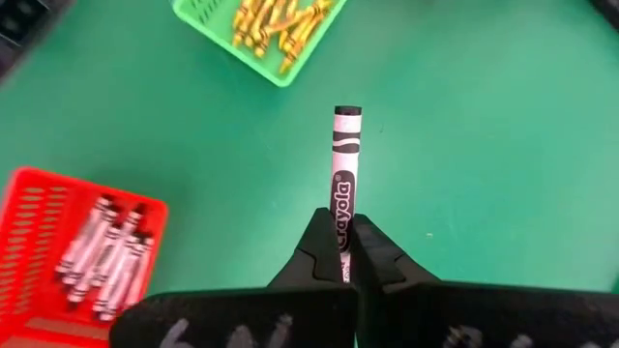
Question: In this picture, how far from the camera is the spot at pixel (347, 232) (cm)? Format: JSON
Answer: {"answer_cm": 8.9}

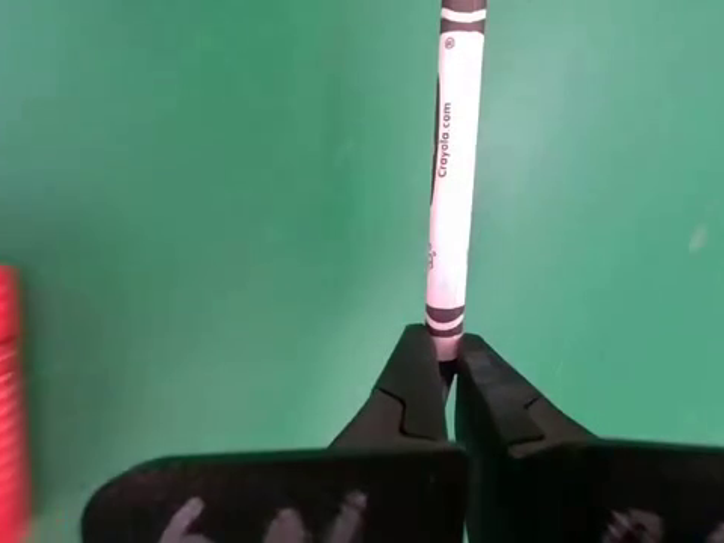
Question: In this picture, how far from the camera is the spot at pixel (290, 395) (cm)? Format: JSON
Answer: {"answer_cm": 21.6}

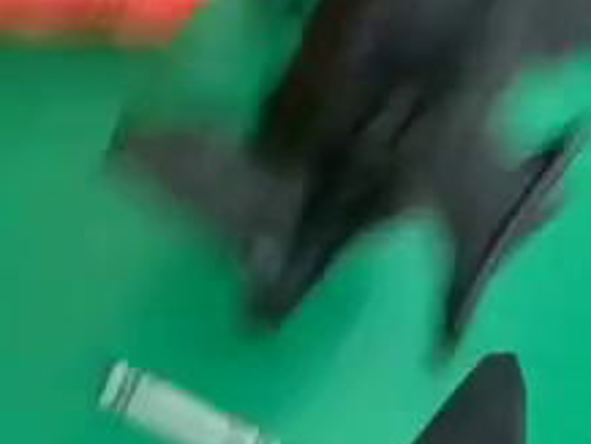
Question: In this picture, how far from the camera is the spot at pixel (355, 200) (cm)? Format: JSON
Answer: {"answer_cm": 30.2}

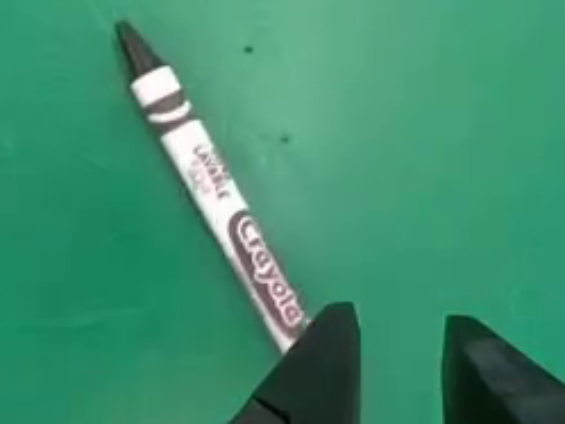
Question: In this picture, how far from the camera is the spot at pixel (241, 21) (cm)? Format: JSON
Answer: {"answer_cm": 14.8}

